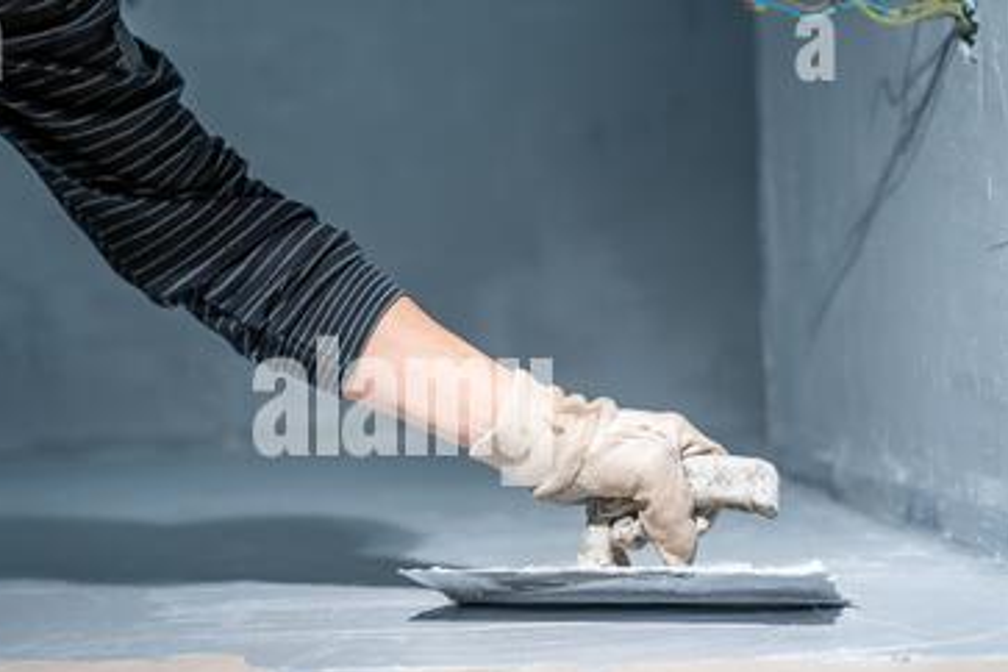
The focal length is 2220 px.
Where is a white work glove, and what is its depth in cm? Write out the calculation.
Location: (601, 459)
Endpoints: (498, 415), (709, 517)
Size in the image = √((709 − 498)² + (517 − 415)²) = 234 px
Physical size ≈ 15.0 cm
Depth = focal length × physical size / size in the image = 2220 × 15.0 / 234 = 142.3 cm
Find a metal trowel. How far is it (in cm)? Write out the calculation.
Location: (653, 584)
Endpoints: (409, 578), (820, 567)
Size in the image = √((820 − 409)² + (578 − 567)²) = 411 px
Physical size ≈ 26.0 cm
Depth = focal length × physical size / size in the image = 2220 × 26.0 / 411 = 140.4 cm
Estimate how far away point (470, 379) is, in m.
1.432
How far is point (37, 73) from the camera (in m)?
1.438
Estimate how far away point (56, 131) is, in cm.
146.1
